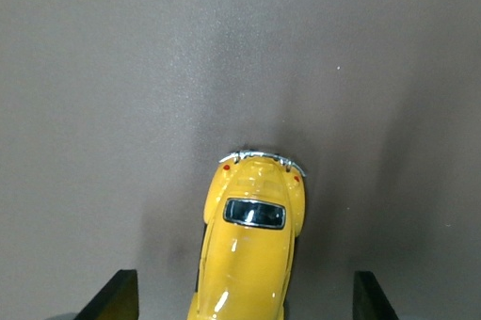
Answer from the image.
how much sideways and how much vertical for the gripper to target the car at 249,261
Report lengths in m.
right 0.002 m, up 0.013 m
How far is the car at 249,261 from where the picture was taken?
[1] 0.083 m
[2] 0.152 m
2
